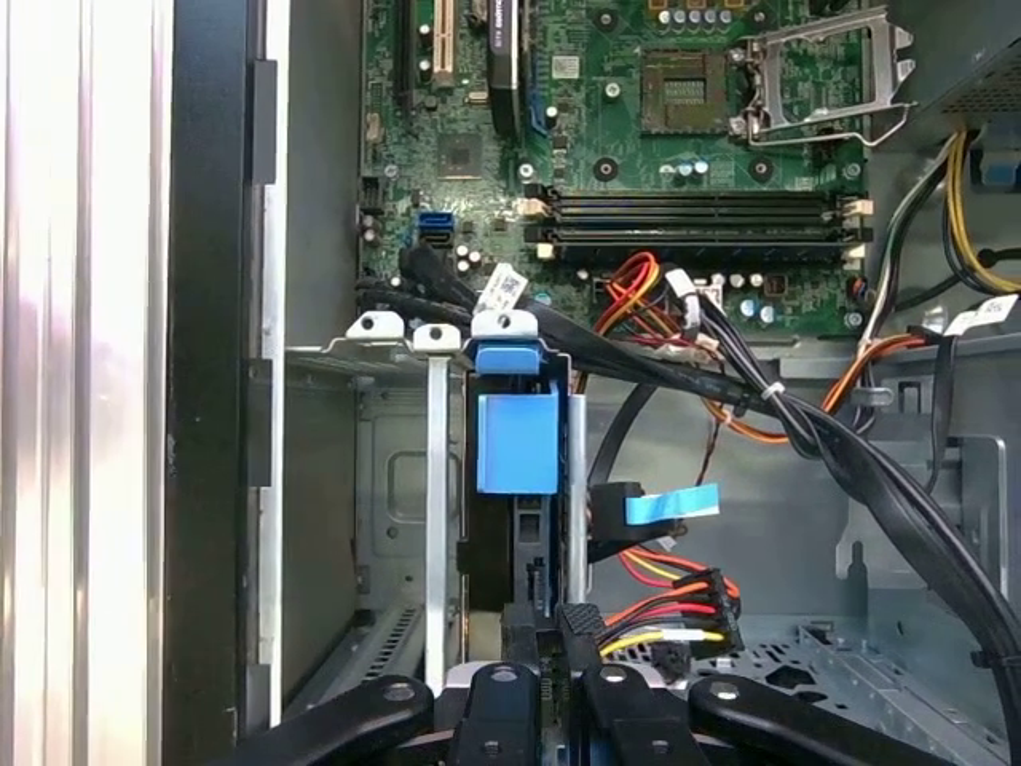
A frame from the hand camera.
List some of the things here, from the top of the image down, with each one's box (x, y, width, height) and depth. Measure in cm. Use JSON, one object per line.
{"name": "green motherboard", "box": [361, 0, 507, 337], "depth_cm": 30.9}
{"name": "black memory slot", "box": [488, 0, 34, 140], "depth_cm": 24.4}
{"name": "black memory slot", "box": [392, 0, 24, 113], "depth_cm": 30.5}
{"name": "metal cpu socket bracket", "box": [731, 6, 185, 141], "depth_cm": 30.3}
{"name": "black cable bundle", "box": [876, 161, 72, 165], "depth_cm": 29.8}
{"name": "black memory slot", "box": [525, 185, 309, 21], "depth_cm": 29.4}
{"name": "black memory slot", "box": [549, 198, 285, 17], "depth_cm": 29.7}
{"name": "black memory slot", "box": [550, 207, 276, 20], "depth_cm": 30.0}
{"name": "black memory slot", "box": [549, 228, 297, 21], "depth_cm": 29.8}
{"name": "black memory slot", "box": [547, 231, 300, 37], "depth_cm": 28.1}
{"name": "black cable bundle", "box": [359, 244, 410, 168], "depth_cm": 23.8}
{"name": "black cable bundle", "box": [702, 300, 319, 463], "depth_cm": 19.9}
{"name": "black cable bundle", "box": [925, 335, 34, 158], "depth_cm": 23.1}
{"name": "blue plastic latch", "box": [475, 343, 66, 32], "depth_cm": 16.3}
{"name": "black cable bundle", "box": [589, 385, 68, 102], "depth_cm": 28.0}
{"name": "blue plastic latch", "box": [477, 394, 83, 101], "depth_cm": 16.7}
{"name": "blue plastic latch", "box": [625, 484, 94, 41], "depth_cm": 16.1}
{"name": "black power connector", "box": [673, 568, 72, 91], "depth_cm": 18.8}

